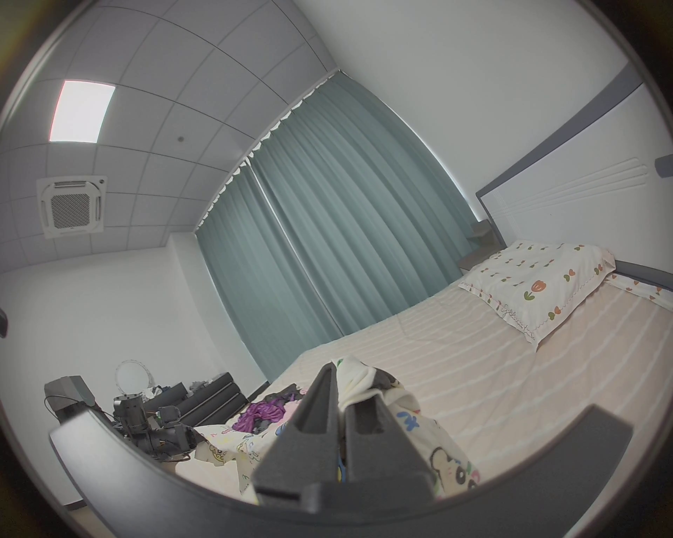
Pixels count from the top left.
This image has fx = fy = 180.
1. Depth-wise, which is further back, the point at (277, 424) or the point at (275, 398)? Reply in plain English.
Of the two, the point at (277, 424) and the point at (275, 398), the farther is the point at (275, 398).
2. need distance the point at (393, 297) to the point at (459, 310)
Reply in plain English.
As the crow flies, the point at (393, 297) to the point at (459, 310) is 0.85 m.
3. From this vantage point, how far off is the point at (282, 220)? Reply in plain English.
The point at (282, 220) has a depth from the camera of 1.95 m.
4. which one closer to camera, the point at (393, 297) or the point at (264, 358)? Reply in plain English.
Checking the point at (393, 297) against the point at (264, 358), the one with less depth is the point at (393, 297).
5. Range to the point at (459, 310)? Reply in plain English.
Looking through the camera, the point at (459, 310) is about 0.77 m away.
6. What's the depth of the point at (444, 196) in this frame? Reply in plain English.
Along the camera's viewing axis, the point at (444, 196) is 1.35 m out.
